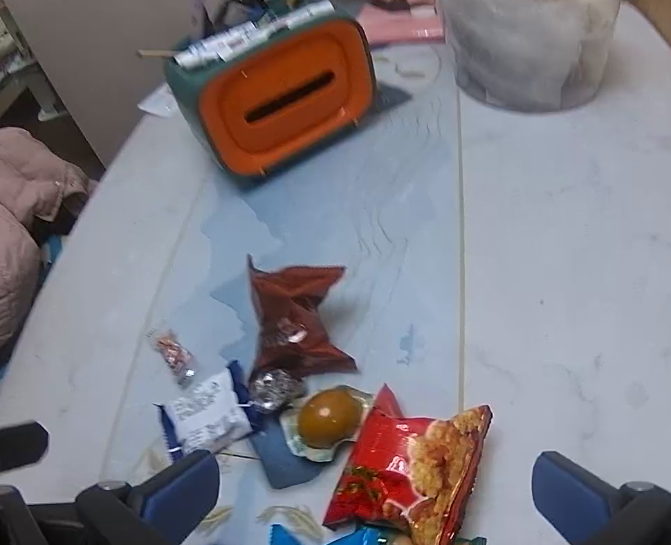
(1) Answer this for the image: the surface at <90, 65> closer to the camera than the surface at <122, 131>? Return a boolean.
Solution: true
(2) For my depth test, please say which of the surface at <17, 7> and the surface at <131, 248> is the farther object.
Solution: the surface at <17, 7>
(3) How far away from the viewer does the surface at <18, 395> sit? (in m)
Solution: approximately 0.462 m
(4) What's the distance between the surface at <17, 7> and the surface at <131, 248>? (in m)
Solution: approximately 0.861 m
